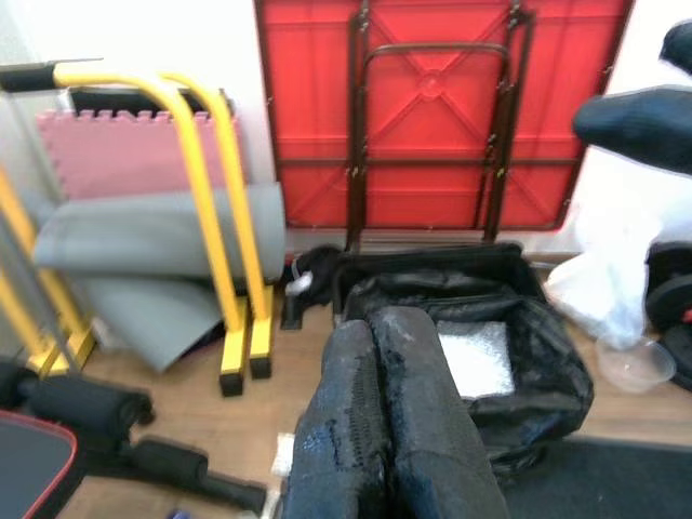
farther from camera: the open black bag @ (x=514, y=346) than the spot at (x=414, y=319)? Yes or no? Yes.
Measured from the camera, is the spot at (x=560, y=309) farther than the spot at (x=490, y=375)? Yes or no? Yes.
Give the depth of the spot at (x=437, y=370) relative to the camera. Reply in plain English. Looking through the camera, the spot at (x=437, y=370) is about 7.5cm away.
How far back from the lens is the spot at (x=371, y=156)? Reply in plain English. Along the camera's viewing axis, the spot at (x=371, y=156) is 121.0cm out.
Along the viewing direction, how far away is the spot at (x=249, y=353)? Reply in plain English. The estimated depth of the spot at (x=249, y=353) from the camera is 117.3cm.
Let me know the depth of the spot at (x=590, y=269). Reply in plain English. The camera sees the spot at (x=590, y=269) at a depth of 122.7cm.
